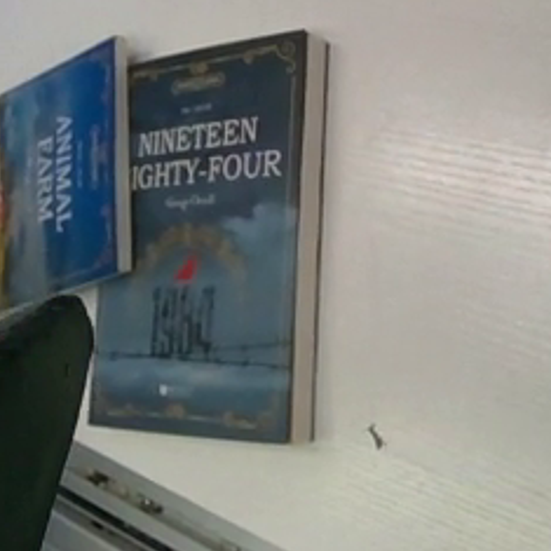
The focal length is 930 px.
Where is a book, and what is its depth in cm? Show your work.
Position in the image: (209, 320)
Edge pixels: (199, 435), (224, 46)
Size in the image = √((224 - 199)² + (435 - 46)²) = 390 px
True size ≈ 20.5 cm
Distance = focal length · true size / size in the image = 930 · 20.5 / 390 = 48.9 cm
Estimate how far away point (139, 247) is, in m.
0.513
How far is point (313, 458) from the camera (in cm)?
45.8
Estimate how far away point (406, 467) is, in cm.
43.1
